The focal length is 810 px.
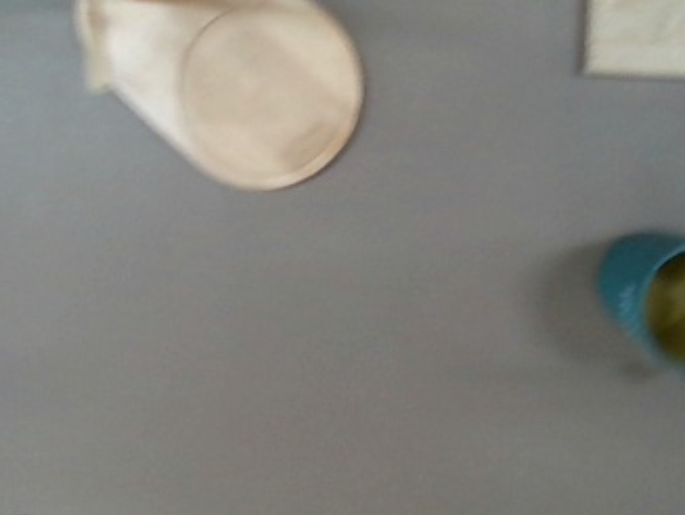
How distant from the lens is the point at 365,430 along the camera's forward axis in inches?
23.86

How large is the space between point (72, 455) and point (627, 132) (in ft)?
1.553

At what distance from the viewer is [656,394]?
1.964 ft

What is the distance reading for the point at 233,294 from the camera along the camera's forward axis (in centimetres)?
59.6

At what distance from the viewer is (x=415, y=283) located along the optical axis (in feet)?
1.943

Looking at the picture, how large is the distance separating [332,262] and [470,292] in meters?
0.102

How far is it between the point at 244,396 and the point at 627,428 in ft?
0.933

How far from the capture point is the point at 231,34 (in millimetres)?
563

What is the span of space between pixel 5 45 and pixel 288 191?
230 millimetres

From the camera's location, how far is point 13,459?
0.615 meters

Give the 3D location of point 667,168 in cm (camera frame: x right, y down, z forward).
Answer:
(22.9, -6.3, 57.8)

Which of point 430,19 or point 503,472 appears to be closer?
point 430,19

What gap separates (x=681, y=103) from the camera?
22.55 inches

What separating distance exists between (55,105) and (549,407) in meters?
0.423

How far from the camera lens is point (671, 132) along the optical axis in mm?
575

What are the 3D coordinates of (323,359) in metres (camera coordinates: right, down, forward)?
(-0.014, 0.075, 0.600)

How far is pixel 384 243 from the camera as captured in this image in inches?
23.19

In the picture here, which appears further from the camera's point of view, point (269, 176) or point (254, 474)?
point (254, 474)

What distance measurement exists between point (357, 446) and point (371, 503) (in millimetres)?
46

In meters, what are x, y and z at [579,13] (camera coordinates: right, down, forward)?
(0.164, -0.169, 0.567)
